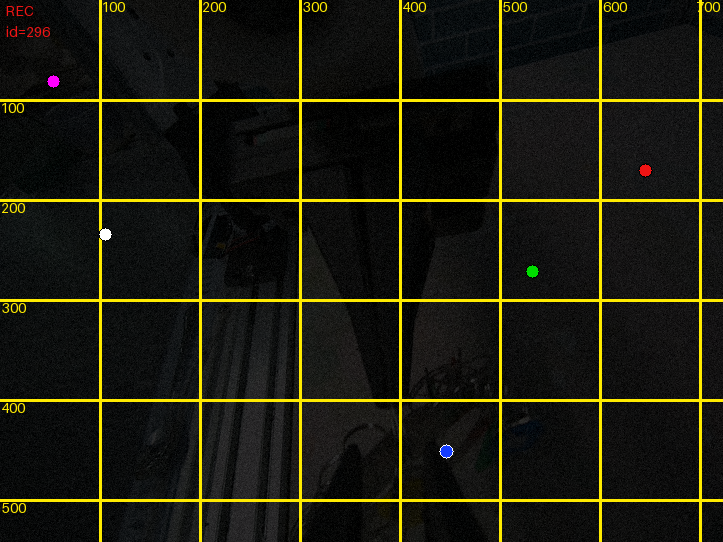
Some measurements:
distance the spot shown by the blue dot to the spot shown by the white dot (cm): 55.0
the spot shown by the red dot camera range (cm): 33.9
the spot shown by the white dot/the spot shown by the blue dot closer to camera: spot shown by the blue dot
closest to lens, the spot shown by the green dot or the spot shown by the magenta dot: spot shown by the green dot
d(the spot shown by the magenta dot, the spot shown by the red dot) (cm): 134.9
